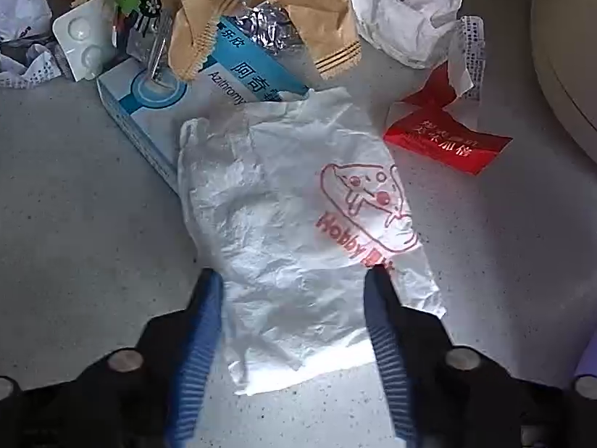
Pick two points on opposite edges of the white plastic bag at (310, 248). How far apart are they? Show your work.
Physical size ~ 9.1 cm
Edge pixels: (269, 103), (344, 369)
Apparent size = sqrt((344 - 269)**2 + (369 - 103)**2) = 276 px
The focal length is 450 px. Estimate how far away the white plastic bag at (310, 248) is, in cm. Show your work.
Distance = focal length * physical size / apparent size = 450 * 9.1 / 276 = 14.8 cm
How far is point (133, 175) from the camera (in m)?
0.169
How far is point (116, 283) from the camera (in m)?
0.145
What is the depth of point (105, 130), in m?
0.177
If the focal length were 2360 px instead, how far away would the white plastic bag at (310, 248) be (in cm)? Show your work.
Distance = focal length * physical size / apparent size = 2360 * 9.1 / 276 = 77.8 cm
